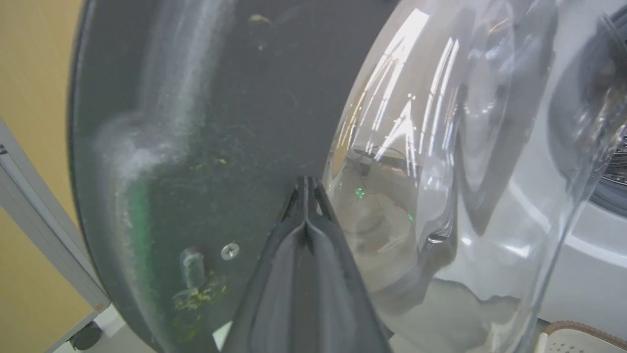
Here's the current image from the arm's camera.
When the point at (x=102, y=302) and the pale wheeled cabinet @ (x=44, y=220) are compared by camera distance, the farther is the point at (x=102, y=302).
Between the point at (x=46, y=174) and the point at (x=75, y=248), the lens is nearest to the point at (x=46, y=174).
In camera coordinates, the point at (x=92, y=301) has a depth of 61.2 cm.
